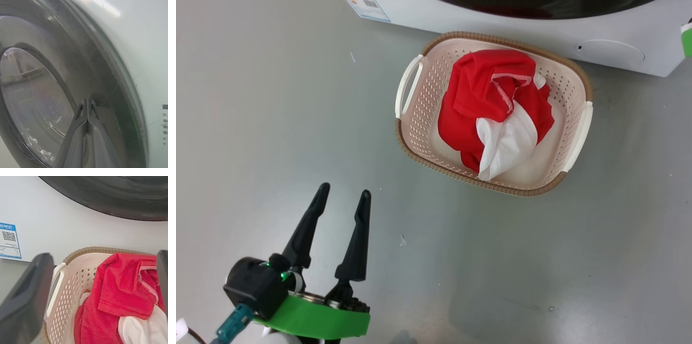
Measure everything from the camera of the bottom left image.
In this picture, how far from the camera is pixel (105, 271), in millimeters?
About 504 millimeters.
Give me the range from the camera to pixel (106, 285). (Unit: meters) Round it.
I'd estimate 0.48 meters.
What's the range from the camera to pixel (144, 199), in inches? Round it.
17 inches, roughly.
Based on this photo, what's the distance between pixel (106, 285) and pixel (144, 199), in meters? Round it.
0.17 meters or so.
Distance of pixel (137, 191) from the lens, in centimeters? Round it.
Depth: 43 centimeters.
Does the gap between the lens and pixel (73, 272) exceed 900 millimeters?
No.
